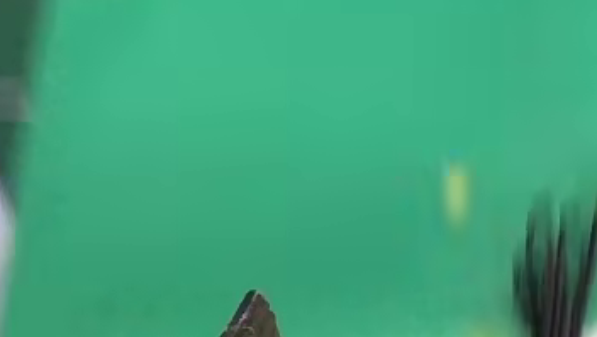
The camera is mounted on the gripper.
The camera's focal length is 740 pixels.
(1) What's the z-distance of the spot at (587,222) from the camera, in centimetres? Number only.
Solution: 29.3
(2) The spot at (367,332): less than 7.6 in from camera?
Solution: No
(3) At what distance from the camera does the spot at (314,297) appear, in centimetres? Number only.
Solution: 29.4
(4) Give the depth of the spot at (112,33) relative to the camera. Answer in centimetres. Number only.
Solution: 35.0
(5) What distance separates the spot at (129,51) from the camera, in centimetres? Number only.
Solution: 34.5
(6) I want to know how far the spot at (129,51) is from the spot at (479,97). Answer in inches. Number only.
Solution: 5.9
